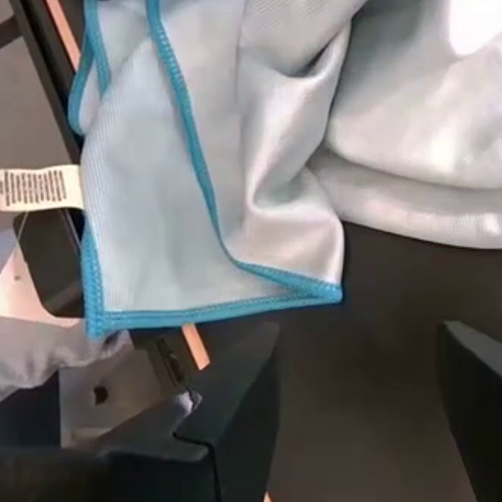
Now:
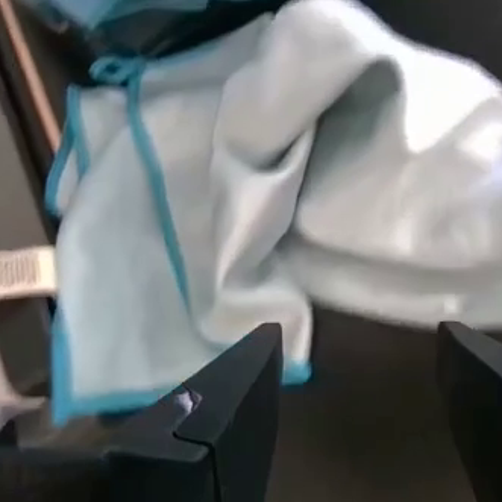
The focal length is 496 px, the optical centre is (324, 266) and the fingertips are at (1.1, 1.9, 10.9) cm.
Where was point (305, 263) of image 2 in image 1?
[338, 178]
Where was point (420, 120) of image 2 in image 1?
[465, 21]
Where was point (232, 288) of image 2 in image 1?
[262, 205]
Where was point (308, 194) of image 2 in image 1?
[342, 105]
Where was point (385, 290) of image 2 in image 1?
[422, 209]
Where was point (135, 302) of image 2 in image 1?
[163, 221]
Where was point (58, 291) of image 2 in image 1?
[85, 208]
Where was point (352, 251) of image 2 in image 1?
[386, 168]
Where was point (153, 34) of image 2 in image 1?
out of view
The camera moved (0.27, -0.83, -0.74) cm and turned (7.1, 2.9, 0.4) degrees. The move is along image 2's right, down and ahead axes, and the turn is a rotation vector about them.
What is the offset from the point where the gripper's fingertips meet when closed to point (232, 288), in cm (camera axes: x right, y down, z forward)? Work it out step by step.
Match in image 1: (262, 205)
Lens distortion: small
Corrected for the turn = (262, 205) rotated by (-7.1, -2.9, -0.4) degrees = (237, 267)
Parallax in y = 267 - 288 = -21 px
Pixels from centre = 267 - 266 = 1 px
Depth = (focal length * move down - pixels from centre * move ahead) / parallax = (496 * (-0.83) - 1 * (-0.74)) / (-21) = (-411.68 - (-0.74)) / (-21) = -410.94 / (-21) = 19.6 cm
Right of the camera = (x - centre x) * depth / focal length = (232 - 324) * 19.6 / 496 = -3.6 cm
Down from the camera = (y - centre y) * depth / focal length = (288 - 266) * 19.6 / 496 = 0.9 cm
From the fingertips = (right, down, depth) - fingertips = (-3.6, 0.9, 19.6) - (1.1, 1.9, 10.9) = (-4.7, -1.0, 8.7) cm
Would the fingertips close on that exact spot? no
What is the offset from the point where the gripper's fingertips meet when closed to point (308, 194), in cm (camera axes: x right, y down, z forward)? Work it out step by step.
Match in image 1: (342, 105)
Lens distortion: small
Corrected for the turn = (342, 105) rotated by (-7.1, -2.9, -0.4) degrees = (316, 171)
Parallax in y = 171 - 194 = -23 px
Pixels from centre = 171 - 266 = -95 px
Depth = (focal length * move down - pixels from centre * move ahead) / parallax = (496 * (-0.83) - (-95) * (-0.74)) / (-23) = (-411.68 - 70.3) / (-23) = -481.98 / (-23) = 21.0 cm
Right of the camera = (x - centre x) * depth / focal length = (308 - 324) * 21.0 / 496 = -0.7 cm
Down from the camera = (y - centre y) * depth / focal length = (194 - 266) * 21.0 / 496 = -3.0 cm
From the fingertips = (right, down, depth) - fingertips = (-0.7, -3.0, 21.0) - (1.1, 1.9, 10.9) = (-1.8, -4.9, 10.1) cm
Would the fingertips close on that exact spot? no
